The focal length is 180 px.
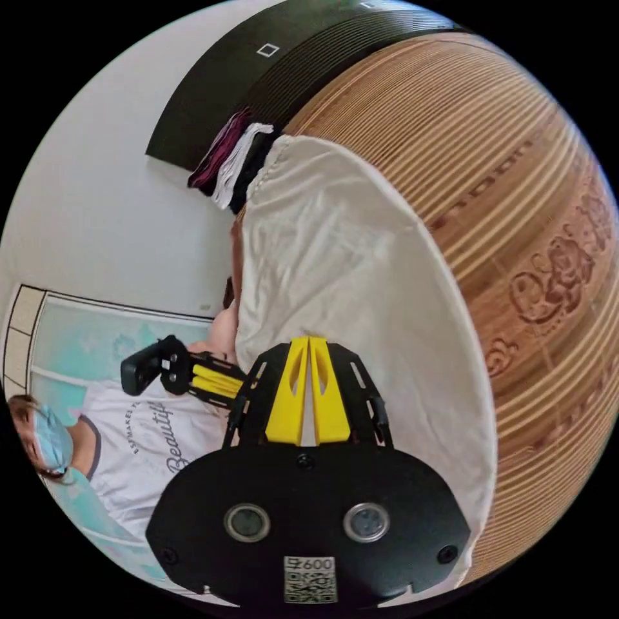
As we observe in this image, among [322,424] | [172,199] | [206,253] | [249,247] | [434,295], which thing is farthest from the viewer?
[206,253]

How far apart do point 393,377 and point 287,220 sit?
229mm

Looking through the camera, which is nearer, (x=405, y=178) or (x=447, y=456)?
(x=447, y=456)

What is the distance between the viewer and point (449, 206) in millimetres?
101

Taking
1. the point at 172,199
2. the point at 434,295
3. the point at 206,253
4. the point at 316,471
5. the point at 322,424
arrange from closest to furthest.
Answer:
the point at 316,471
the point at 322,424
the point at 434,295
the point at 172,199
the point at 206,253

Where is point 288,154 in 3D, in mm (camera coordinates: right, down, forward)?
(-37, -289, 247)

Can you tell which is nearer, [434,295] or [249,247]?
[434,295]

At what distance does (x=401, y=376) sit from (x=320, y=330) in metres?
0.08

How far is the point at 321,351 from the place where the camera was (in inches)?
4.02

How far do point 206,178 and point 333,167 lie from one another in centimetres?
42.1

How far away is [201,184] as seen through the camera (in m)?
0.38

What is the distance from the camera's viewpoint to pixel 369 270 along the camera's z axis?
137mm

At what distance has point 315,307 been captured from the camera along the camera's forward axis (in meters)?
0.18

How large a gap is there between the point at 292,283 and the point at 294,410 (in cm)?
15.8

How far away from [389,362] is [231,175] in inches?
22.08

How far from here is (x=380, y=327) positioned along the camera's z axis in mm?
125

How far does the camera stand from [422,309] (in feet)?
0.34

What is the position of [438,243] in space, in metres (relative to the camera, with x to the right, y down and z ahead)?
(0.096, -0.055, 0.110)

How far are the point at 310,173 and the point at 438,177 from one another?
0.17 meters

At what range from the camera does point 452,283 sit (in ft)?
0.30

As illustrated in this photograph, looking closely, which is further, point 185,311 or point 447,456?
point 185,311

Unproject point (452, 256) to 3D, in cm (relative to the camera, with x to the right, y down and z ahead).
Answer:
(10.1, -4.3, 10.2)

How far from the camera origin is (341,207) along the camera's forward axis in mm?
164
